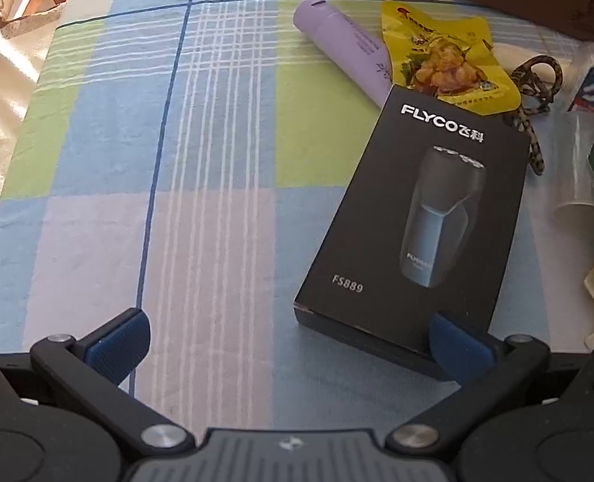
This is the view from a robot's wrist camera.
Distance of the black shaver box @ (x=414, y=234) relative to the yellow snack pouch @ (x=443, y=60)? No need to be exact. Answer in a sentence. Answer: The distance from the yellow snack pouch @ (x=443, y=60) to the black shaver box @ (x=414, y=234) is 13 centimetres.
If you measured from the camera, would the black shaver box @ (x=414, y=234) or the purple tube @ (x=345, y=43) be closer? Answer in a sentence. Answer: The nearer to the camera, of the black shaver box @ (x=414, y=234) and the purple tube @ (x=345, y=43), is the black shaver box.
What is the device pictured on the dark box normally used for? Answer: Shaving facial hair.
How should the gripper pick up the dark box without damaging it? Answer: Grip its sides gently, without crushing it.
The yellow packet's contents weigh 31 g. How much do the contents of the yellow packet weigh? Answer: 31 g.
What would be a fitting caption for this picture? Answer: A robot gripper hovers over a table strewn with everyday items.
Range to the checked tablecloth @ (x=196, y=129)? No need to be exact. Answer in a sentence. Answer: In this image, the depth of the checked tablecloth @ (x=196, y=129) is roughly 25 centimetres.
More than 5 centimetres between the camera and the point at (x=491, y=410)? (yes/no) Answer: Yes.
